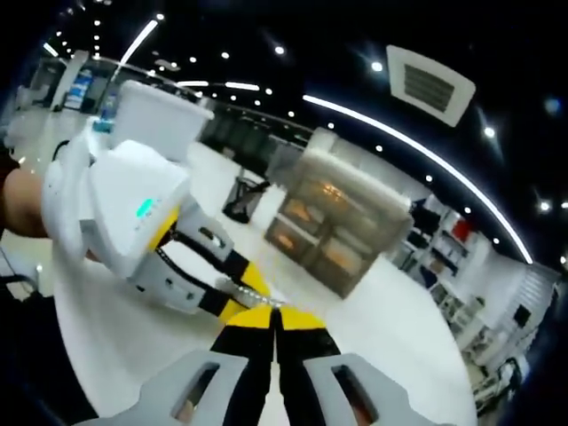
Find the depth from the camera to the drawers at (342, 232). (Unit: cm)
34.1 cm.
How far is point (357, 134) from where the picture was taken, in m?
4.457 m.
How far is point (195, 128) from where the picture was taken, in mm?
643 mm.
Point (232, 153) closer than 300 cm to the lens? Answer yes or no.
No.
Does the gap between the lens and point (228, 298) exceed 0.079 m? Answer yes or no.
Yes.
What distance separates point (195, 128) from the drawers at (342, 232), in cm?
67.3 cm.
